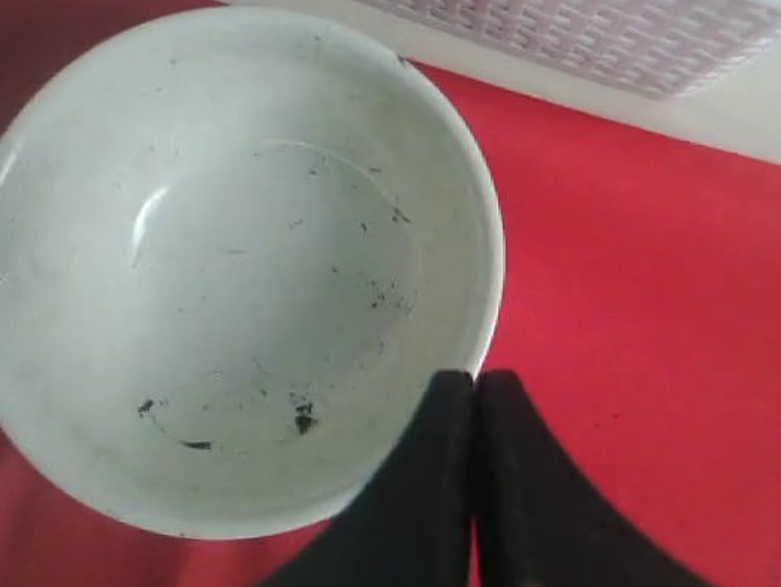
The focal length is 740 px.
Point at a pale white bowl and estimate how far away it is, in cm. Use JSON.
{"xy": [250, 244], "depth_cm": 22.3}
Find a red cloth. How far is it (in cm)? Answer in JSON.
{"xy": [724, 327], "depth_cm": 22.9}
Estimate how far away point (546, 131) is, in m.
0.234
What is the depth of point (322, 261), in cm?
22.3
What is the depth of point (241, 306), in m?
0.220
